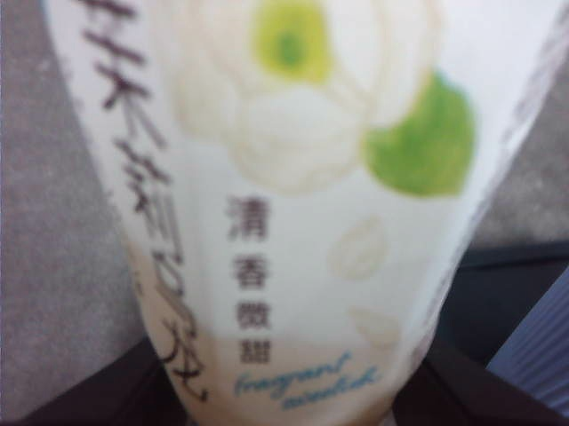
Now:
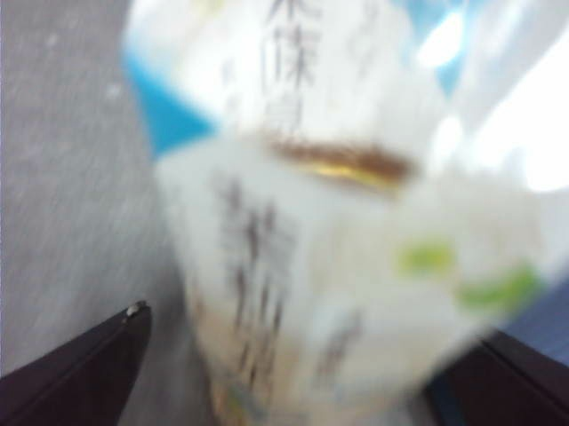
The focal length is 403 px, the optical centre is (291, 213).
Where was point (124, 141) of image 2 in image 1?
hidden
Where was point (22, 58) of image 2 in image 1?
[12, 84]
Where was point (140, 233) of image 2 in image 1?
[123, 265]
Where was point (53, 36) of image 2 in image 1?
[46, 63]
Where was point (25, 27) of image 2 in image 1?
[17, 54]
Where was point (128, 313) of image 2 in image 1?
on the gripper
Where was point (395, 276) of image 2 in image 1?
moved
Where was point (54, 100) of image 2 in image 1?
[42, 127]
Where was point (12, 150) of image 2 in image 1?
out of view
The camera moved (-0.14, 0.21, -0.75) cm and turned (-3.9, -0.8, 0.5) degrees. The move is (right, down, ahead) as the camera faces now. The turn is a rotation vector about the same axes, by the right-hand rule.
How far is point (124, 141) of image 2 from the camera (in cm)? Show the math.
Match in image 1: hidden, so can't triangulate
Depth ≈ 25.9 cm
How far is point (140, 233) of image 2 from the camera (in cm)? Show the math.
Match in image 1: (123, 265)
Lens distortion: small
With the camera's turn undone = (123, 265) rotated by (3.9, 0.8, -0.5) degrees = (131, 239)
Shift in x = 131 − 140 = -9 px, too small to triangulate
Depth ≈ 22.0 cm
